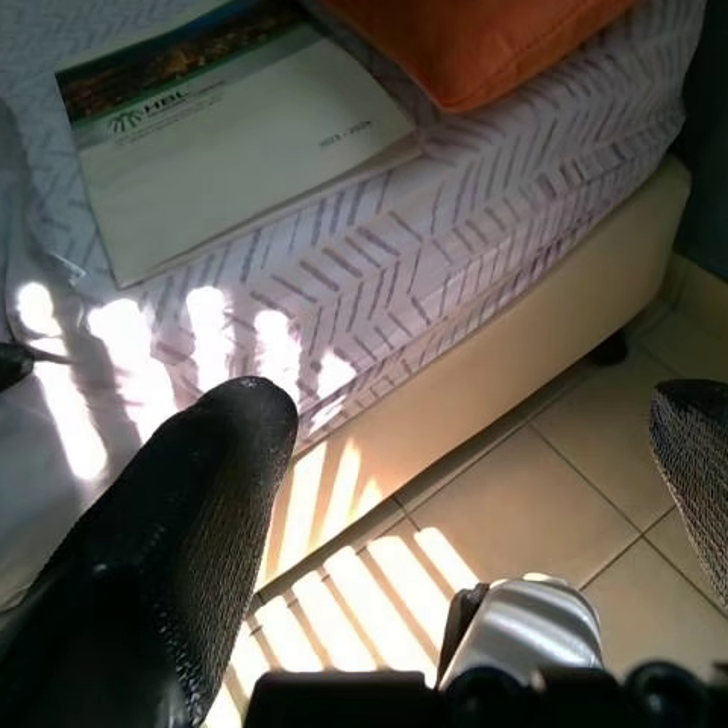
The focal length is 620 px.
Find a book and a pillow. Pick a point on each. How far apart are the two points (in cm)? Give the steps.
Book: pixel (216, 120), depth ≈ 43.1 cm
Pillow: pixel (469, 52), depth ≈ 32.4 cm
Difference across the image ≈ 17.1 cm
Depth difference = 43.1 - 32.4 = 10.7 cm
Distance = sqrt(difference across the image^2 + depth difference^2) = sqrt(17.1^2 + 10.7^2) = 20.2 cm
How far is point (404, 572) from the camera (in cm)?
73.4
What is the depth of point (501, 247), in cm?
48.0
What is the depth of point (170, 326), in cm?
35.7
